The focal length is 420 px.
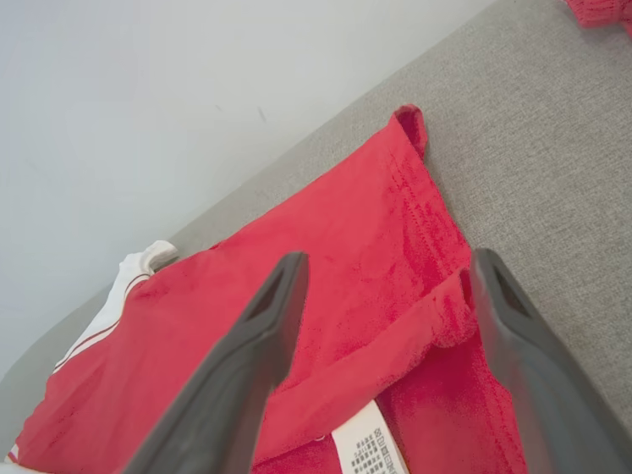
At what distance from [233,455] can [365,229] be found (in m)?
0.178

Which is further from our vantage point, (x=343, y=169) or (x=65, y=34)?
(x=65, y=34)

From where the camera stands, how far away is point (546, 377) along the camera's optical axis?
64mm

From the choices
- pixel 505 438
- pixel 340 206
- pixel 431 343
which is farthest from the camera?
pixel 340 206

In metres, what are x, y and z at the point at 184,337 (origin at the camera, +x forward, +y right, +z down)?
(0.332, -0.096, 0.075)

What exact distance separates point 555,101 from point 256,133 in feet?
1.418

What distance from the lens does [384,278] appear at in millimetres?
201

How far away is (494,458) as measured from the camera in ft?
0.412

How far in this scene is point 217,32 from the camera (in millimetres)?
496

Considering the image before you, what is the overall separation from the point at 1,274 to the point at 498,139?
0.791 m

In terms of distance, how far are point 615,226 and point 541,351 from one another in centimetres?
10.7

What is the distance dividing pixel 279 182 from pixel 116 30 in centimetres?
27.2

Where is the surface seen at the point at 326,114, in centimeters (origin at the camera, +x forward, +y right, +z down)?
(55.3, 1.6, -15.9)

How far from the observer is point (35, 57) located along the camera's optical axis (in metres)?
0.521

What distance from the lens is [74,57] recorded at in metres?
0.520

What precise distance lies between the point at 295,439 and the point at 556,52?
24.5 cm

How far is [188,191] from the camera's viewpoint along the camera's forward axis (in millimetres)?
636

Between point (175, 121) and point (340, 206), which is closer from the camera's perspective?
point (340, 206)

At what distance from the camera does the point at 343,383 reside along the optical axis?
174 millimetres

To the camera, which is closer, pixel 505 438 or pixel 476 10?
pixel 505 438

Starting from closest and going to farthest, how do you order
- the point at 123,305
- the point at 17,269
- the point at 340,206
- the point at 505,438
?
1. the point at 505,438
2. the point at 340,206
3. the point at 123,305
4. the point at 17,269

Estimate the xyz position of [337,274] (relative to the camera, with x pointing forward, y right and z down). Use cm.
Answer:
(23.8, 1.3, 2.1)

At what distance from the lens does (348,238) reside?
0.812 feet
